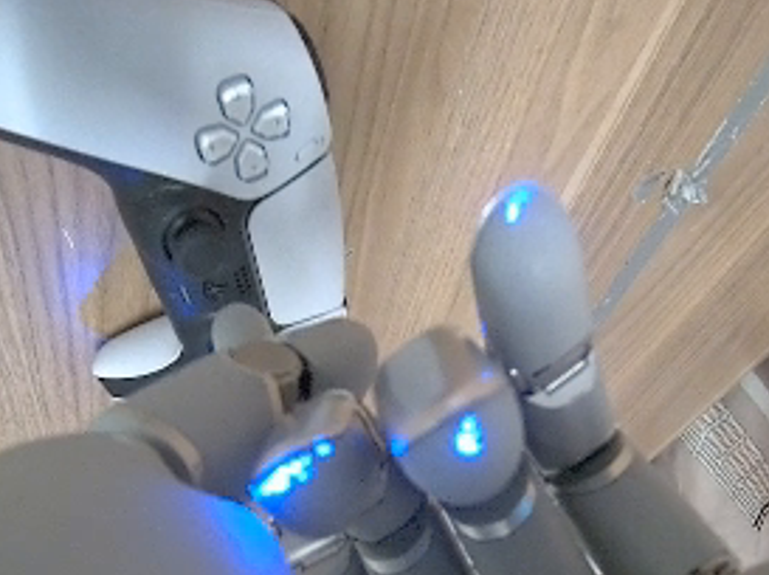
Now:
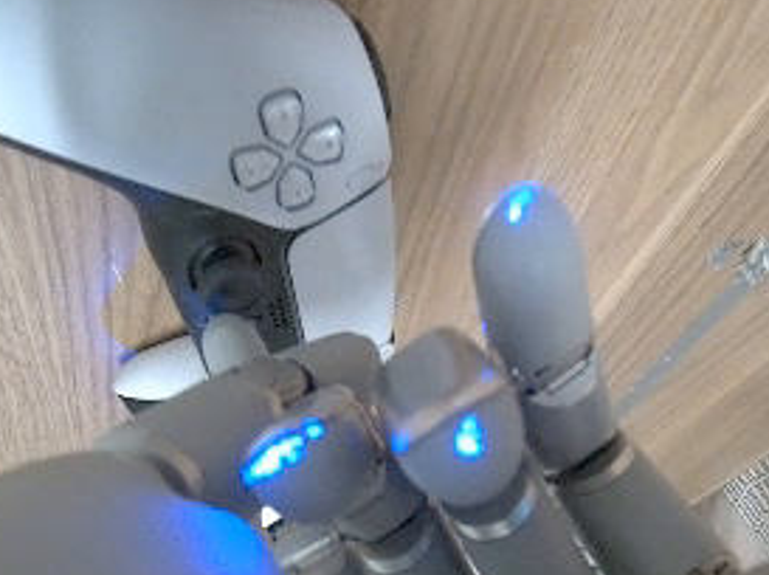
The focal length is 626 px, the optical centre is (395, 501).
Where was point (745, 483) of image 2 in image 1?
[700, 429]
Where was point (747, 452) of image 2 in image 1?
[699, 397]
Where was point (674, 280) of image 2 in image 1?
[603, 217]
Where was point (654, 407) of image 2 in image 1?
[602, 353]
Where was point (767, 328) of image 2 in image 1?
[698, 263]
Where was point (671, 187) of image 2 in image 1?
[587, 121]
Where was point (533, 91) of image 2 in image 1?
[445, 30]
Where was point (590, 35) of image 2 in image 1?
out of view
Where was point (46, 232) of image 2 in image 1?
out of view
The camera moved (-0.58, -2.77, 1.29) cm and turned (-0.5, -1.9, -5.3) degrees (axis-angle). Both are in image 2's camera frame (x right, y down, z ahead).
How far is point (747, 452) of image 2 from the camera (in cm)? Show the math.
Same point in image 1: (699, 397)
Lens distortion: small, but non-square pixels can throw off triangulation
Depth by eye: about 57.4 cm
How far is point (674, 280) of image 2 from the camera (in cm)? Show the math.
Same point in image 1: (603, 217)
Lens distortion: small, but non-square pixels can throw off triangulation
Depth by eye: about 30.9 cm
